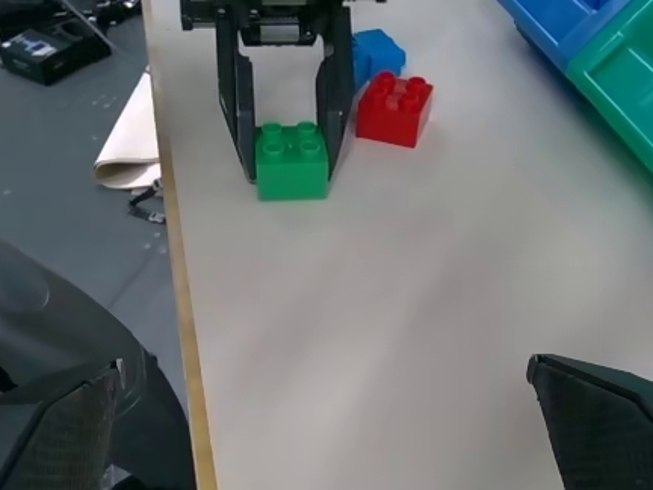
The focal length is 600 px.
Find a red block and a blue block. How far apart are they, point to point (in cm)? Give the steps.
Red block: pixel (393, 109), depth ≈ 28.7 cm
Blue block: pixel (378, 50), depth ≈ 33.1 cm
Difference in the image plane ≈ 4.9 cm
Depth difference = 33.1 - 28.7 = 4.4 cm
Distance = √(difference in the image plane² + depth difference²) = √(4.9² + 4.4²) = 6.6 cm
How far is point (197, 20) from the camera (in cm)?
28.0
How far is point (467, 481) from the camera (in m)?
0.19
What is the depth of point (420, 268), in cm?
24.6
